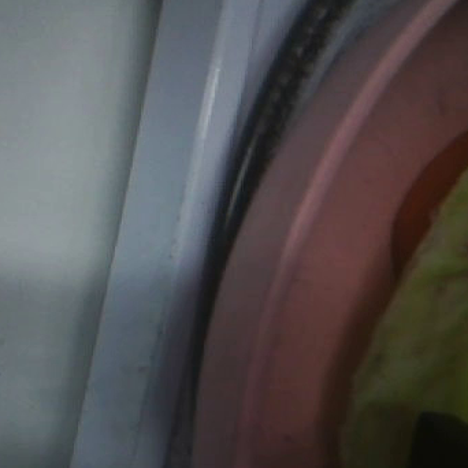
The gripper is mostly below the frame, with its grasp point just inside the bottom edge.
(1) Would moving the gripper 3 centimetres in its pointing direction leave it still before the pink plate seen at 303,327? Write 1 for yes and 0 for no.
Solution: 0
(2) What's the horizontal offset of the pink plate seen at 303,327 from the tool tip in this view?
Solution: 2.1 centimetres to the right
